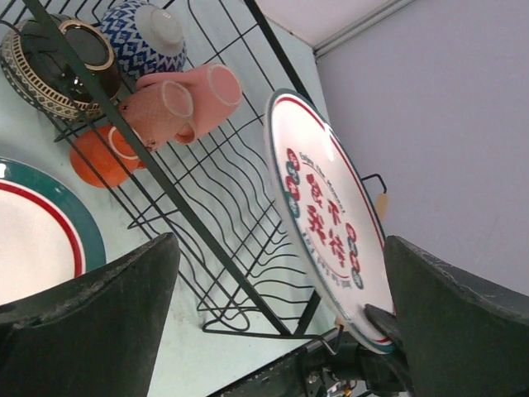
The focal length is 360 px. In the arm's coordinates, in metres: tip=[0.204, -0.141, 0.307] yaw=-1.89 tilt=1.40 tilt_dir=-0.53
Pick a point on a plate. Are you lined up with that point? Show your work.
Plate: at (328, 215)
Going straight down, the gripper lands at: (31, 304)
Gap right in the image ≈ 0.117 m
Gap up in the image ≈ 0.059 m
Image right, in the arm's axes = (cos(yaw), sin(yaw)) = (cos(-1.89), sin(-1.89)) = (-0.314, -0.949)
Image up, in the arm's axes = (-sin(yaw), cos(yaw)) = (0.949, -0.314)
Move = gap right · image right + gap up · image up = 0.117 · (-0.314, -0.949) + 0.059 · (0.949, -0.314) = (0.019, -0.130) m
Goal = tip + move = (0.204, -0.141) + (0.019, -0.130) = (0.223, -0.271) m
Length of the move = √(0.019² + (-0.130)²) = 0.131 m
Lined up (within 0.02 m)? 0.131 ≥ 0.02, so no
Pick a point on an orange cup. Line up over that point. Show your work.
Orange cup: at (96, 153)
Going straight down, the gripper lands at: (31, 304)
Gap right in the image ≈ 0.003 m
Gap up in the image ≈ 0.141 m
Image right, in the arm's axes = (cos(yaw), sin(yaw)) = (cos(-1.89), sin(-1.89)) = (-0.314, -0.949)
Image up, in the arm's axes = (-sin(yaw), cos(yaw)) = (0.949, -0.314)
Move = gap right · image right + gap up · image up = 0.003 · (-0.314, -0.949) + 0.141 · (0.949, -0.314) = (0.133, -0.047) m
Goal = tip + move = (0.204, -0.141) + (0.133, -0.047) = (0.337, -0.188) m
Length of the move = √(0.133² + (-0.047)²) = 0.141 m
Lined up already (within 0.02 m)? 0.141 ≥ 0.02, so no
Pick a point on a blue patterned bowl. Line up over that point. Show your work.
Blue patterned bowl: at (142, 33)
Going straight down, the gripper lands at: (31, 304)
Gap right in the image ≈ 0.019 m
Gap up in the image ≈ 0.317 m
Image right, in the arm's axes = (cos(yaw), sin(yaw)) = (cos(-1.89), sin(-1.89)) = (-0.314, -0.949)
Image up, in the arm's axes = (-sin(yaw), cos(yaw)) = (0.949, -0.314)
Move = gap right · image right + gap up · image up = 0.019 · (-0.314, -0.949) + 0.317 · (0.949, -0.314) = (0.295, -0.118) m
Goal = tip + move = (0.204, -0.141) + (0.295, -0.118) = (0.499, -0.259) m
Length of the move = √(0.295² + (-0.118)²) = 0.318 m
Lined up already (within 0.02 m)? 0.318 ≥ 0.02, so no
